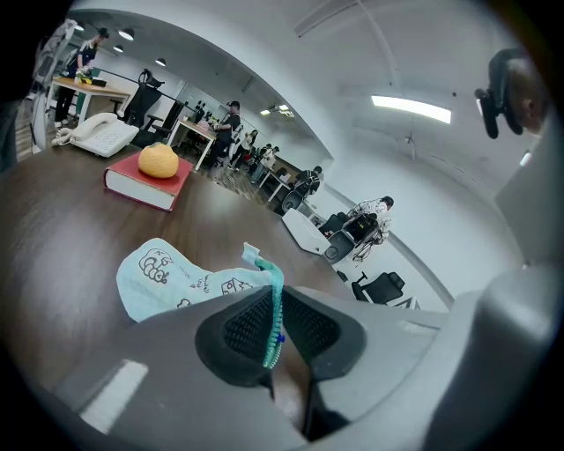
1. Depth to the point at 215,247, please. Answer in centimetres. Round it. Digits only.
28
2. Would you say the point at 305,144 sits under 900 centimetres away from the camera? Write 1 for yes and 0 for no.
1
3. What depth would a depth sensor at the camera report for the point at 398,228? Answer in centimetres. Round it. Digits only.
199
4. depth of the point at 357,292
Answer in centimetres. Round it. Digits only.
158
5. Assess if the point at 218,221 is at a larger distance from the camera than the point at 235,333. Write 1 for yes and 0 for no.
1
6. Checking: how far is the point at 296,280 from my camera right now? Answer in centimetres. Round it. Digits only.
39
7. Measure how far the point at 215,247 and the point at 296,280 are from each other. Answer in centimetres. Round it. Digits only.
26
